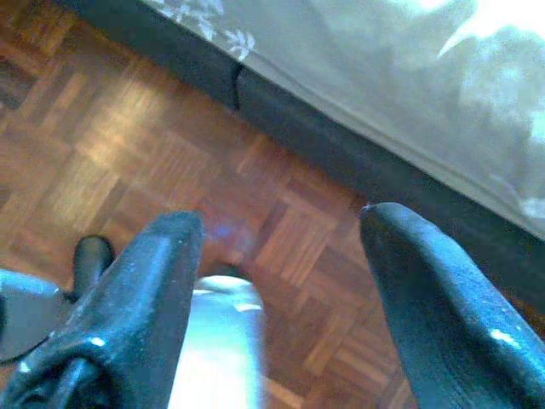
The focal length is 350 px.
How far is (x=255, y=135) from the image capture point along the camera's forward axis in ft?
2.18

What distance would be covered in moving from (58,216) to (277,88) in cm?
48.6

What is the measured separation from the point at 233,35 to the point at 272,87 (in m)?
0.09

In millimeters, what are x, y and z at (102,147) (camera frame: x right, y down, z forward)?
(-318, -99, 644)

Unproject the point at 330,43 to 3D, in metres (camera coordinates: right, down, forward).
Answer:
(0.050, -0.136, 0.298)

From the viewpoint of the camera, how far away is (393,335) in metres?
0.08

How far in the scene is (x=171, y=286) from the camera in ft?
0.22

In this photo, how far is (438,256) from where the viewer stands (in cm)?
6.7

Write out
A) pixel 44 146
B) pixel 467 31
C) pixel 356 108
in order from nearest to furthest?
1. pixel 467 31
2. pixel 356 108
3. pixel 44 146

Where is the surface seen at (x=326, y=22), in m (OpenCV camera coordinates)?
(0.044, -0.145, 0.281)

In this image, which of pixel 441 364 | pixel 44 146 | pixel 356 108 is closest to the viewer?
pixel 441 364

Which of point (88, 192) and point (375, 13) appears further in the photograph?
point (88, 192)

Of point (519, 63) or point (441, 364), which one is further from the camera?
point (519, 63)

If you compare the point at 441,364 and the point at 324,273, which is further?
the point at 324,273

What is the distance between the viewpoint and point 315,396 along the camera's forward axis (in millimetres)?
694

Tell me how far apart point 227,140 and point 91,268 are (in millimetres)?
338

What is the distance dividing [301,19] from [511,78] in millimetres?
171

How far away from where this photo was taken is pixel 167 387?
7.1 cm

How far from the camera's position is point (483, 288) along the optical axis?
0.200 ft

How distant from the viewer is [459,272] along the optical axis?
64mm

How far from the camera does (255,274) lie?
26.81 inches

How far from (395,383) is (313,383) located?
169mm

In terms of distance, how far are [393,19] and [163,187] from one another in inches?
20.10
